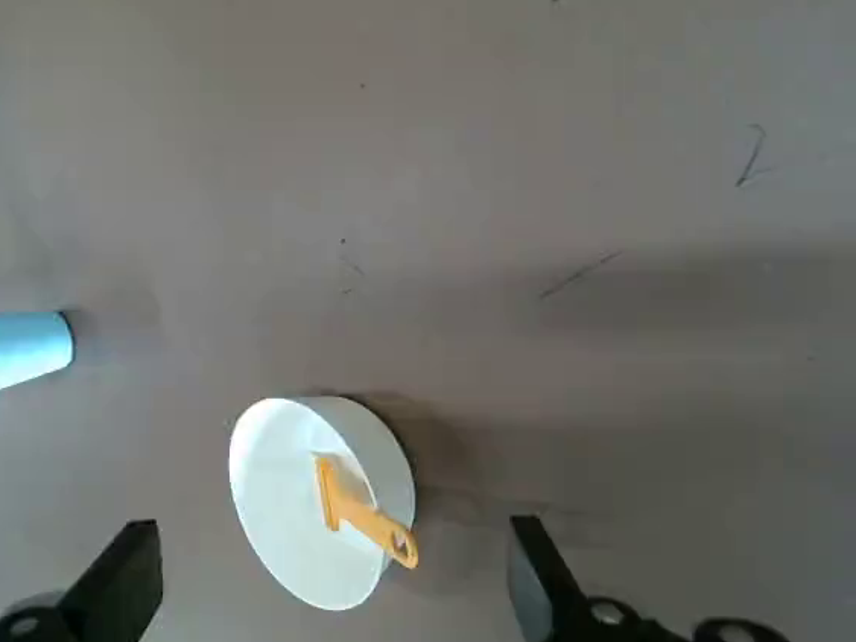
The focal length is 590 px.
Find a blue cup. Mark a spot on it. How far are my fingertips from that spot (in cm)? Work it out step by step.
Where the fingertips would meet: pixel (339, 520), depth ≈ 15.6 cm
Blue cup: pixel (2, 350), depth ≈ 51.6 cm
Ahead = object depth − fingertip depth = 51.6 − 15.6 = 36.0 cm
Right of the fingertips ≈ -31.8 cm
Down from the fingertips ≈ -2.3 cm
Distance = √(ahead² + right² + down²) = √(36.0² + (-31.8)² + (-2.3)²) = 48.1 cm
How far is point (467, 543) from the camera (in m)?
0.309
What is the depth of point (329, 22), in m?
0.308
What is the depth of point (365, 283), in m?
0.323
